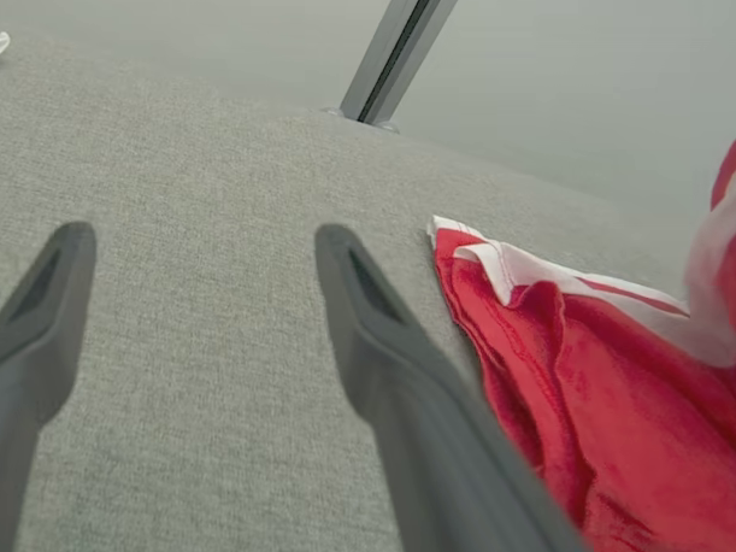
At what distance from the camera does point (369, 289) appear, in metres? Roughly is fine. 0.09
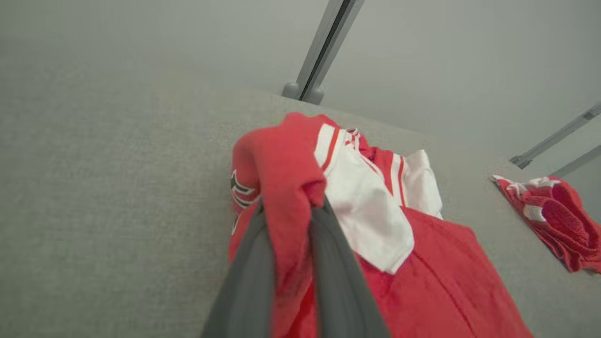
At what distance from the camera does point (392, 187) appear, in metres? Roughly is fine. 0.24
